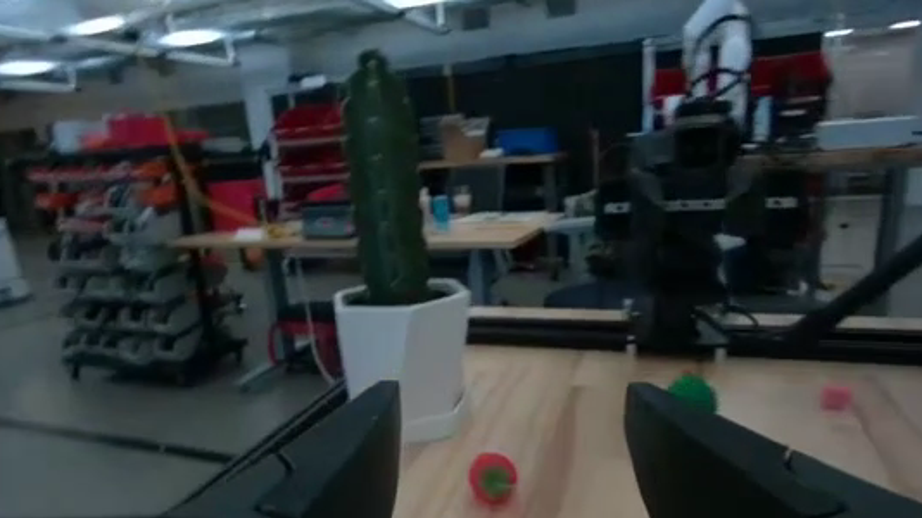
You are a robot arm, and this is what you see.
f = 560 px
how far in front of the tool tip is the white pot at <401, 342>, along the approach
around 14.9 in
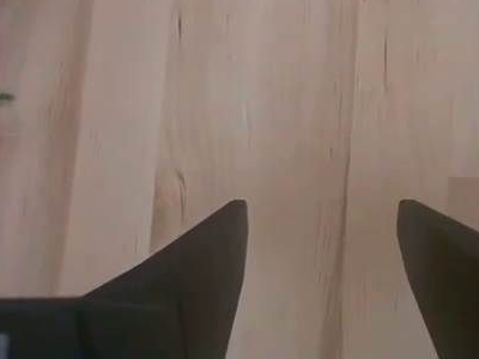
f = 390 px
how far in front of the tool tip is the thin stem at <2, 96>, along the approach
around 3.9 in
